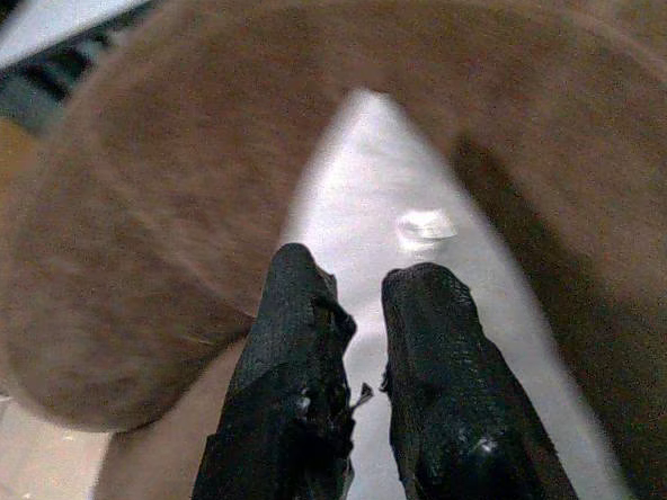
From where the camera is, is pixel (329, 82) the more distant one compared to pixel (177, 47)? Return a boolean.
false
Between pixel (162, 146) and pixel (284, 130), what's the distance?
14.1 cm
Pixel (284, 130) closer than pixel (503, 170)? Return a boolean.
false
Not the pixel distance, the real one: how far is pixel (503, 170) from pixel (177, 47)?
30.8 cm
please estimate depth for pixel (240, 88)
38.0 cm
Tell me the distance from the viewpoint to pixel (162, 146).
43.7 cm
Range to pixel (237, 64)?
37.6 cm
